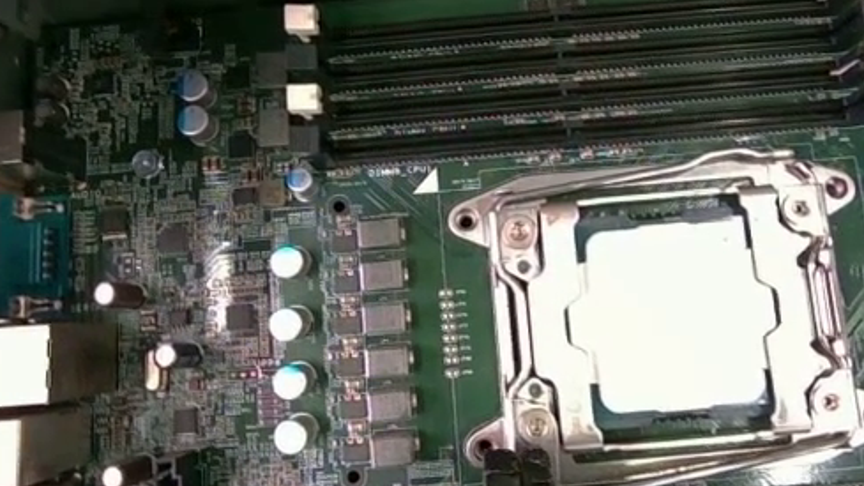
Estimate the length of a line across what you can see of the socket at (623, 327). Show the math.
True span ≈ 8.3 cm
Opposite edges: (496, 343), (841, 300)
Apparent span = sqrt((841 - 496)^2 + (343 - 300)^2) = 348 px
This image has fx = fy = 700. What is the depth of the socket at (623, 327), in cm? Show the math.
Distance = focal length * true span / apparent span = 700 * 8.3 / 348 = 16.7 cm
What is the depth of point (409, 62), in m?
0.181
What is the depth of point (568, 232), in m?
0.170
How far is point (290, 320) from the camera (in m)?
0.167
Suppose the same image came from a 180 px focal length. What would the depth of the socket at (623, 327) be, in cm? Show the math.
Distance = focal length * true span / apparent span = 180 * 8.3 / 348 = 4.3 cm
